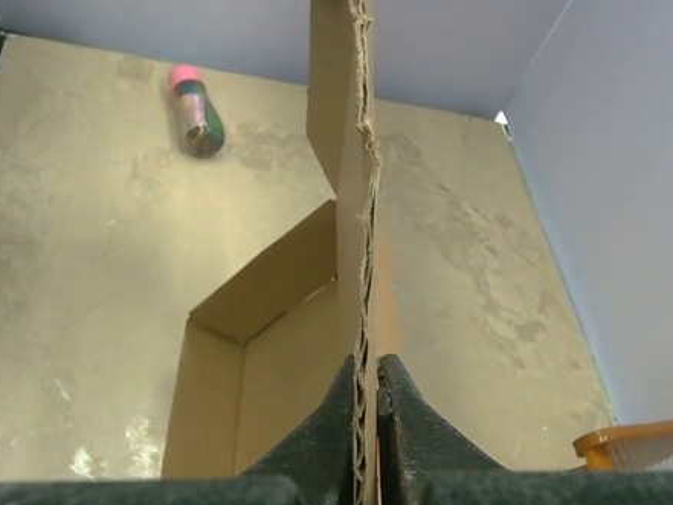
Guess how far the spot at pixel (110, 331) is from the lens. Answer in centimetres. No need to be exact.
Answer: 57 cm from the camera.
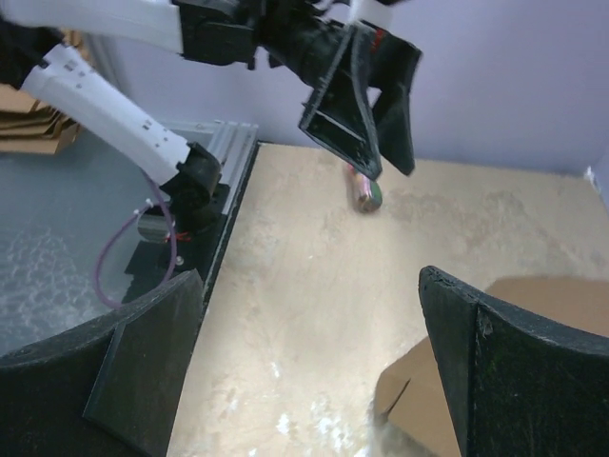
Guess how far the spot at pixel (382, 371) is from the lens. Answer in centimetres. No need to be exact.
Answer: 51 cm from the camera.
